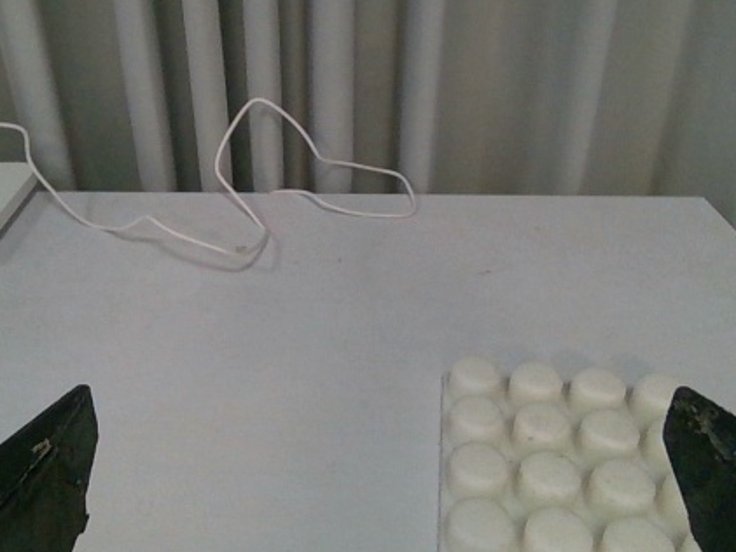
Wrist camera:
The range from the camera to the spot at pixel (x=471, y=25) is 57.0cm.
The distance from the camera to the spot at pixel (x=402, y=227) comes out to 55.2cm.
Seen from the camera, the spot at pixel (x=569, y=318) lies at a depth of 46.2cm.
